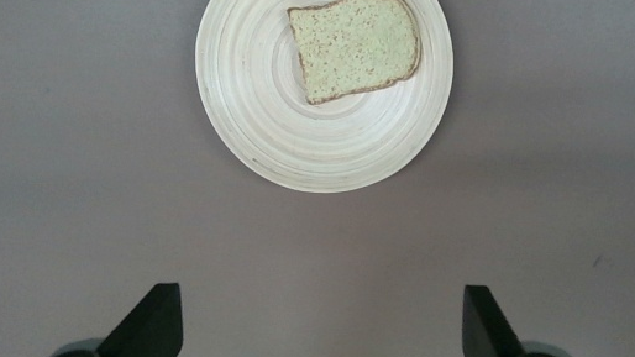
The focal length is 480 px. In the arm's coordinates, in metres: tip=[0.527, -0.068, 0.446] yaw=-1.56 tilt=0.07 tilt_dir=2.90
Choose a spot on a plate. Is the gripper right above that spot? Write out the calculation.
Plate: at (344, 145)
Going straight down, the gripper lands at: (350, 128)
Error right in the picture: about -0.007 m
Error up in the picture: about -0.021 m
Picture right, in the arm's axes = (cos(yaw), sin(yaw)) = (cos(-1.56), sin(-1.56)) = (0.011, -1.000)
Picture up, in the arm's axes = (-sin(yaw), cos(yaw)) = (1.000, 0.011)
Move = error right * picture right + error up * picture up = -0.007 * (0.011, -1.000) + (-0.021) * (1.000, 0.011) = (-0.021, 0.007) m
Goal = tip + move = (0.527, -0.068) + (-0.021, 0.007) = (0.506, -0.061) m
Length of the move = sqrt((-0.021)^2 + 0.007^2) = 0.022 m
Lined up (within 0.02 m)? 0.022 >= 0.02, so no
